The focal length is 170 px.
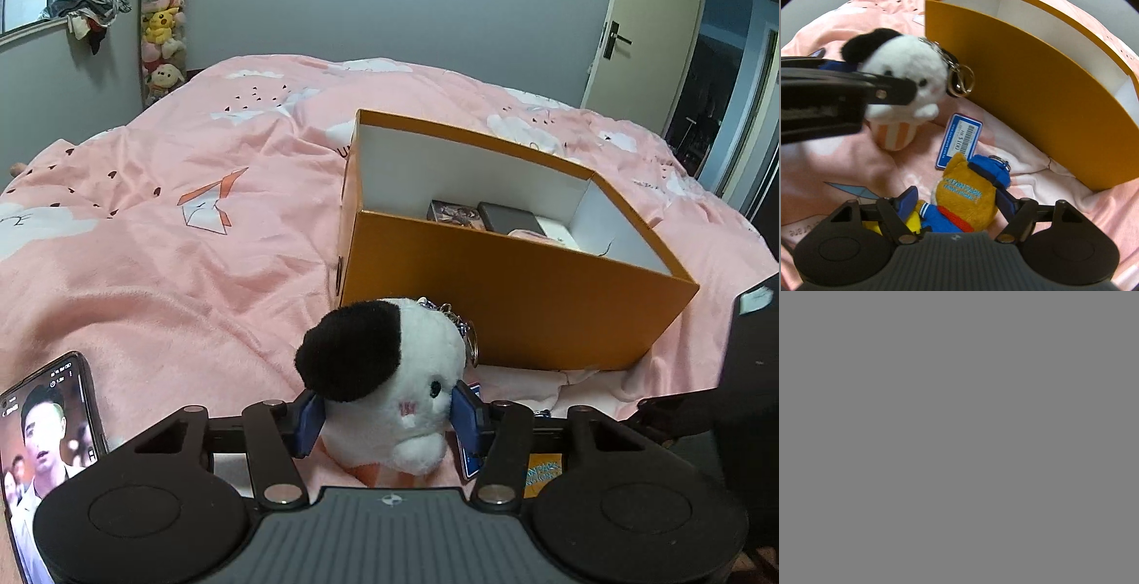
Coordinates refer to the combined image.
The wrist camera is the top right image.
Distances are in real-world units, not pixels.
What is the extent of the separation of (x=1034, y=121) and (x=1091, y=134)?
0.210ft

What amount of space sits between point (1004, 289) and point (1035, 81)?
142 mm

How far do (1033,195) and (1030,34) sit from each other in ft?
0.542

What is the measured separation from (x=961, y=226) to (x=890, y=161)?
0.306 ft

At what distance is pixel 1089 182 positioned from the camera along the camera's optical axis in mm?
173

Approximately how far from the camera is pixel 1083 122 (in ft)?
0.395

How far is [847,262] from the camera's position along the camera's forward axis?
3.7 cm

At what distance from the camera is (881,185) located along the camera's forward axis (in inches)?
5.77

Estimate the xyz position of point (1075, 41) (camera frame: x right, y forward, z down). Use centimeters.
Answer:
(20.8, 20.0, -19.7)

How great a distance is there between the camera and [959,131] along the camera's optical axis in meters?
0.164

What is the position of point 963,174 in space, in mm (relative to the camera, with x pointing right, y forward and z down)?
(2, 145, 21)

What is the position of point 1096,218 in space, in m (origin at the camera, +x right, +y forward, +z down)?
(0.179, 0.150, 0.092)

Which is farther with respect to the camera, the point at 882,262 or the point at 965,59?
the point at 965,59

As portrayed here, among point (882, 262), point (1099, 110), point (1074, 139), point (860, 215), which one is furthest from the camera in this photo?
point (1074, 139)

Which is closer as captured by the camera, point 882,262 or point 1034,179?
point 882,262

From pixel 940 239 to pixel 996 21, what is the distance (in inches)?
5.73

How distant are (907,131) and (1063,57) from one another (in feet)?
0.471

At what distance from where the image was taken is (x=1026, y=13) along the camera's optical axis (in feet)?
0.698

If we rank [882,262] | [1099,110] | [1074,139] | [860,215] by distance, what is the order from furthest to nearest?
[1074,139], [1099,110], [860,215], [882,262]

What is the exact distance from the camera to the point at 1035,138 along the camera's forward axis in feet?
0.588

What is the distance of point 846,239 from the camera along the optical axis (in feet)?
0.153

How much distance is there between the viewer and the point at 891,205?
0.080 metres
